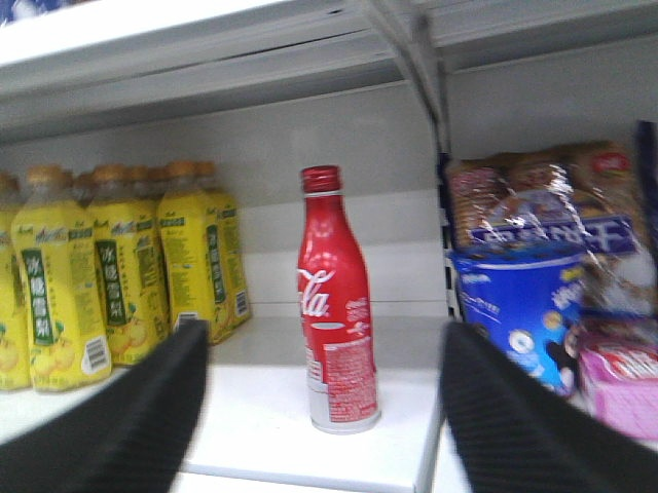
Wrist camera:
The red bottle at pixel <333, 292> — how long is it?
18.8 cm.
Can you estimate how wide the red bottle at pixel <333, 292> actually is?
4.8 cm.
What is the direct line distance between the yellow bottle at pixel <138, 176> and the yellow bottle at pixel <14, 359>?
22.3 cm.
